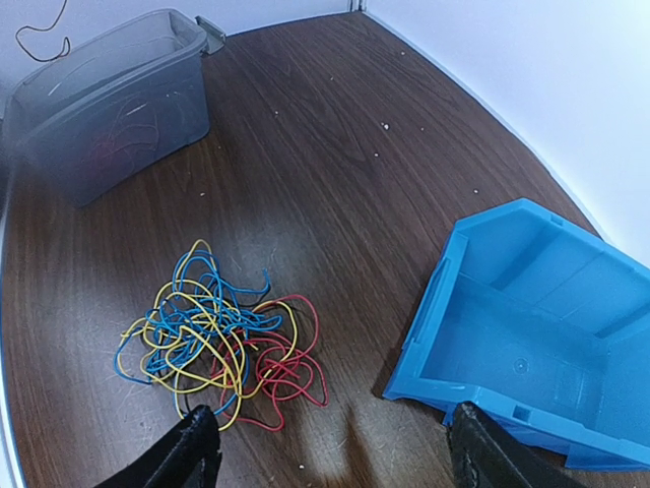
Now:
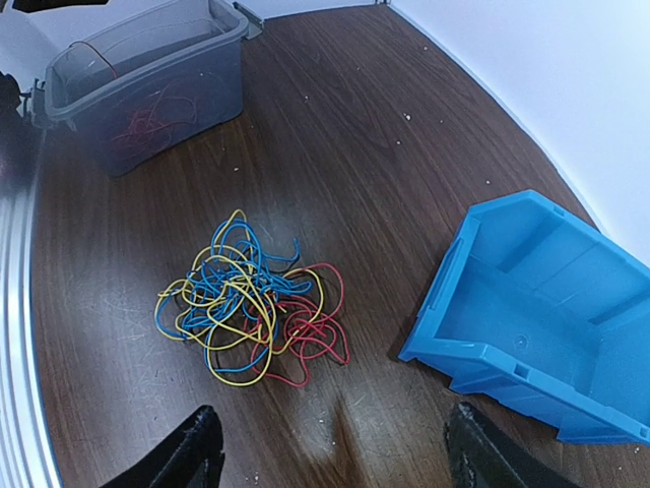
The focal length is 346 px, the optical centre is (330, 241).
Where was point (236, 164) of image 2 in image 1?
[202, 188]
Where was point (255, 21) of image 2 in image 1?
[216, 35]
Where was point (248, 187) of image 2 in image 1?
[214, 213]
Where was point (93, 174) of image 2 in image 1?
[60, 205]
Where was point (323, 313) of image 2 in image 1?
[298, 349]
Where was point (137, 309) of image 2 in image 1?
[103, 349]
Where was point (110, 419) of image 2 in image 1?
[82, 465]
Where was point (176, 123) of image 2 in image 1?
[138, 148]
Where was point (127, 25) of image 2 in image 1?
[88, 48]
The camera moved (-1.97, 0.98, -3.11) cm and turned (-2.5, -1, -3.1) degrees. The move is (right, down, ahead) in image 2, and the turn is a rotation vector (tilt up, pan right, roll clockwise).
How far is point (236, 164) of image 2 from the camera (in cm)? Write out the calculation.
In image 1: (202, 188)
Lens distortion: too large to triangulate
Depth by eye ≈ 38.6 cm
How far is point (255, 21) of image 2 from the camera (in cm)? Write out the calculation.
In image 1: (216, 35)
Lens distortion: too large to triangulate
Depth by eye ≈ 35.9 cm
